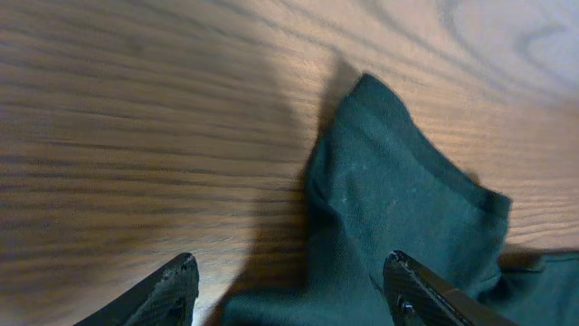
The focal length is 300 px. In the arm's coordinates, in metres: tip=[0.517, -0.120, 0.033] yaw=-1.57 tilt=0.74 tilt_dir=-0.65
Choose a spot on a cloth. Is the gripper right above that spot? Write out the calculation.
Cloth: pixel (394, 199)
Spot straight below the gripper: (246, 248)
Gap right in the picture: about 0.089 m
Gap up in the picture: about 0.022 m
Picture right, in the arm's axes = (cos(yaw), sin(yaw)) = (cos(-1.57), sin(-1.57)) = (0.001, -1.000)
Picture up, in the arm's axes = (-sin(yaw), cos(yaw)) = (1.000, 0.001)
Move = gap right * picture right + gap up * picture up = 0.089 * (0.001, -1.000) + 0.022 * (1.000, 0.001) = (0.022, -0.089) m
Target = tip + move = (0.517, -0.120) + (0.022, -0.089) = (0.539, -0.209) m
Distance to move = sqrt(0.022^2 + (-0.089)^2) = 0.092 m
Lined up (within 0.02 m)? 0.092 >= 0.02, so no
